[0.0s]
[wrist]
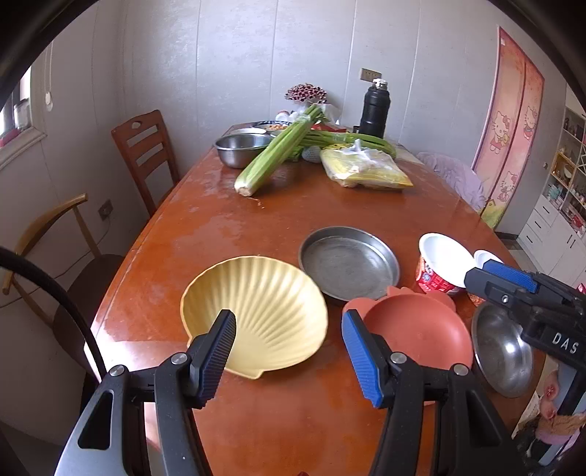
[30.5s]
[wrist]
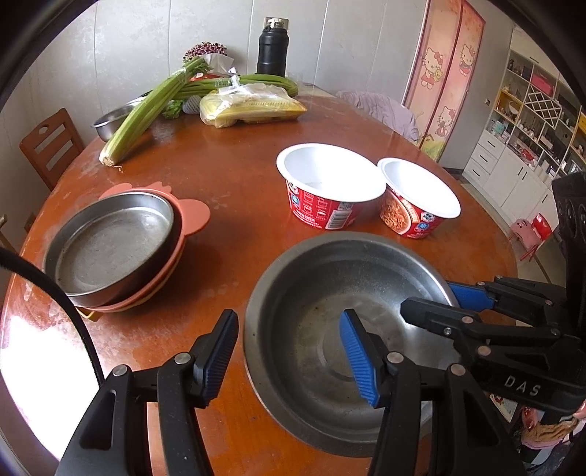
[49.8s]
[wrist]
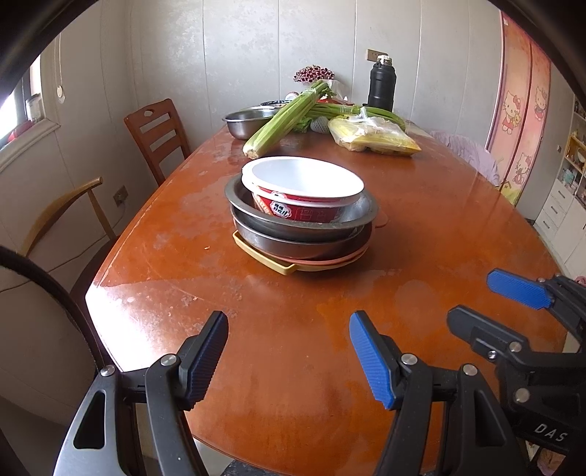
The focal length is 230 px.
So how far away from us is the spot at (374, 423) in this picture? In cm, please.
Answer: 12.2
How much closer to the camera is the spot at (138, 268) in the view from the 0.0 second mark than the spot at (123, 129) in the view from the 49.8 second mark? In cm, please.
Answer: 56.1
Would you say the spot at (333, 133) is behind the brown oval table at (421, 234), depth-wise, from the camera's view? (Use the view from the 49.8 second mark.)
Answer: yep
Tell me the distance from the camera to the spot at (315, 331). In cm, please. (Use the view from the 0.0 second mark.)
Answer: 21.3
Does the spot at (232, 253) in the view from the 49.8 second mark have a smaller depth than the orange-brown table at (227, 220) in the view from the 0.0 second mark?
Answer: yep
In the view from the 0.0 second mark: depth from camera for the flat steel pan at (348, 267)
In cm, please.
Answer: 30.5
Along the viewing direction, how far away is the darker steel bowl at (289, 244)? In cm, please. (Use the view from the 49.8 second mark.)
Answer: 17.7
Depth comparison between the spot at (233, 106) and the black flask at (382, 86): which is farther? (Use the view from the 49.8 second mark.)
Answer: spot at (233, 106)
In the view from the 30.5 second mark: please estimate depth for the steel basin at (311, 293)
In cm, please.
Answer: 15.7
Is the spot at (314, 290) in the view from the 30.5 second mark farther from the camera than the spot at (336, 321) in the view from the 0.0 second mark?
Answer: nope
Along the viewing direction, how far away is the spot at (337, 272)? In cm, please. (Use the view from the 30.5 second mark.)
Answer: 16.0
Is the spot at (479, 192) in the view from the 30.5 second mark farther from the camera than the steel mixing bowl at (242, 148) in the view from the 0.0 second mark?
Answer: yep
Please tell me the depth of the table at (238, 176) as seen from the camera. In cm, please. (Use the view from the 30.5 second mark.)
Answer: 27.0
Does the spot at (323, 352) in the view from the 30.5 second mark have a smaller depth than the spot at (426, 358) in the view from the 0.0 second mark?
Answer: yep
